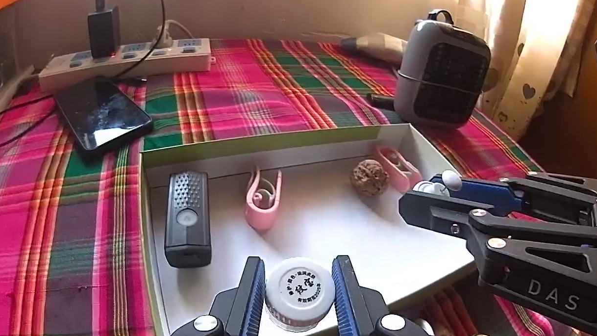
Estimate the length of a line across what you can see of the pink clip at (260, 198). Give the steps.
Physical span ≈ 2.2 cm
Edges: (246, 197), (279, 201)
Span in pixels = √((279 - 246)² + (201 - 197)²) = 33 px
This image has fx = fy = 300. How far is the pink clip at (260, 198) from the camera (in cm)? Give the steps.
Depth = focal length · physical span / span in pixels = 300 · 2.2 / 33 = 20.0 cm
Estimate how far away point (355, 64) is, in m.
0.488
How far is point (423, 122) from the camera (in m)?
0.345
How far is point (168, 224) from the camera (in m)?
0.164
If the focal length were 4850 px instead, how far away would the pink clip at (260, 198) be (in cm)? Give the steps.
Depth = focal length · physical span / span in pixels = 4850 · 2.2 / 33 = 323.3 cm
